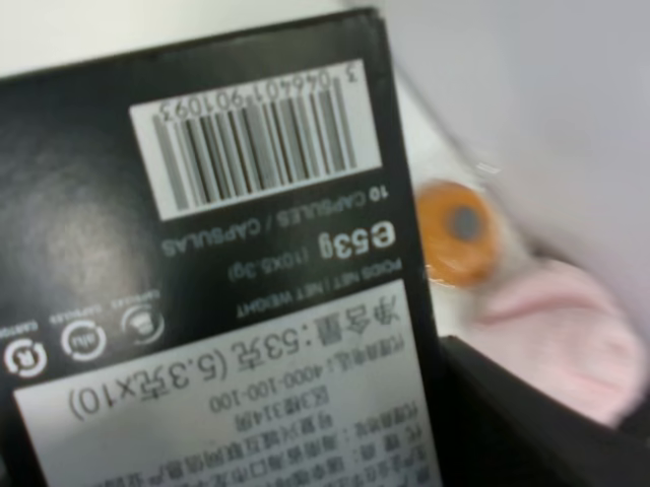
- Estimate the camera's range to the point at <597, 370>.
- 0.368 m
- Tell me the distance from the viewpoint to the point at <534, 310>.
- 0.380 m
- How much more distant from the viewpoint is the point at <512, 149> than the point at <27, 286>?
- 0.350 m
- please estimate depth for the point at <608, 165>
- 0.375 m
